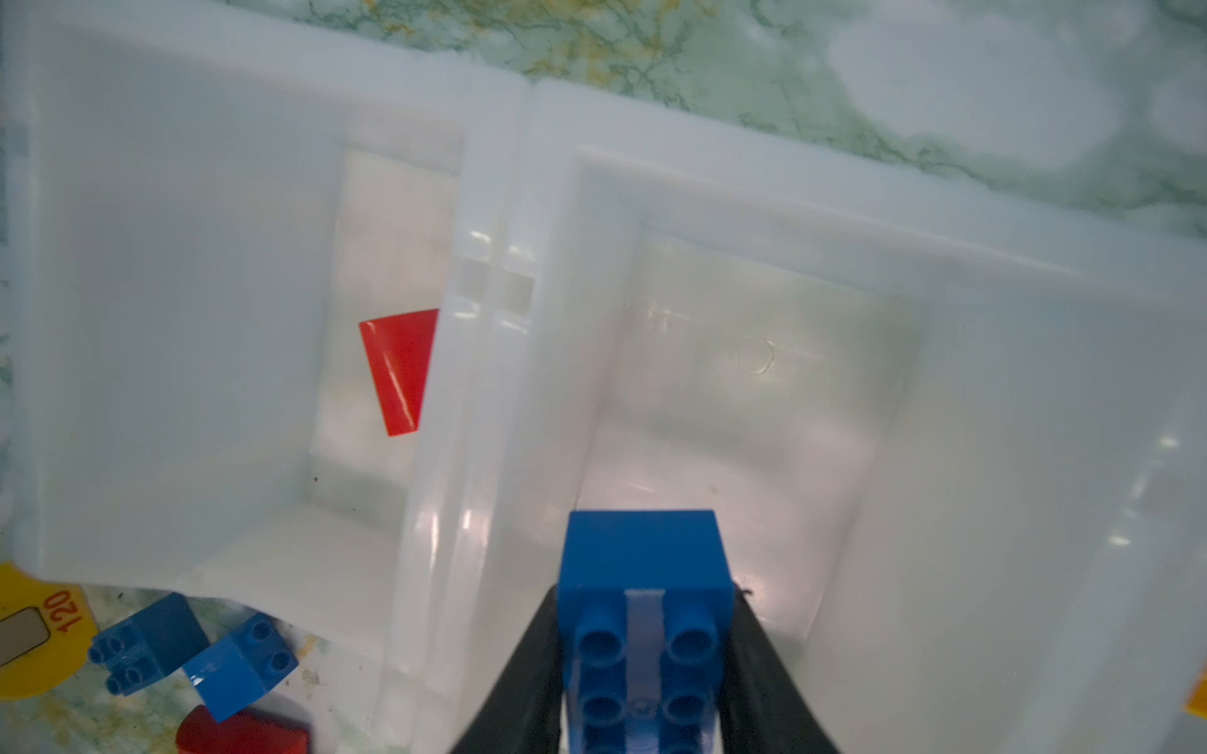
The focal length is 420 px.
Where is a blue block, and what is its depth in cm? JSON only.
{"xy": [643, 582], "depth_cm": 7.5}
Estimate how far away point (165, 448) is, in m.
0.143
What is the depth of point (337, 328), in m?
0.177
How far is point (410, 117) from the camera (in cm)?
8.0
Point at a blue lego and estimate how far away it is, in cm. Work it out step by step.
Pixel: (236, 671)
Opposite edges: (222, 639), (261, 697)
Span in the image = sqrt((261 - 222)**2 + (697 - 639)**2) = 70 px
Real span ~ 3.1 cm
Depth = focal length * real span / span in the image = 420 * 3.1 / 70 = 18.6 cm
